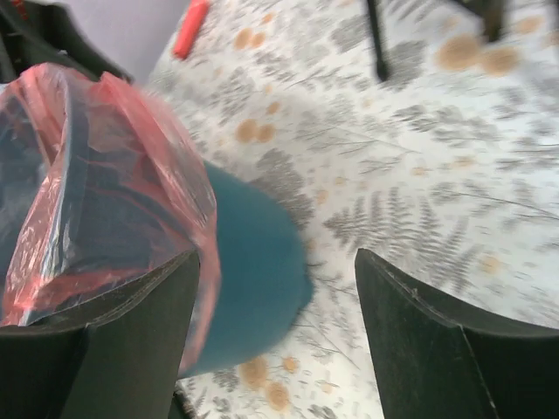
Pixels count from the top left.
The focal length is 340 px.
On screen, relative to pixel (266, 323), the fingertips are higher.
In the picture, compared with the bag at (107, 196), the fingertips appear lower.
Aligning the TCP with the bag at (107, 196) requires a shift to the left.
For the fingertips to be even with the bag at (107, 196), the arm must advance 43 mm.
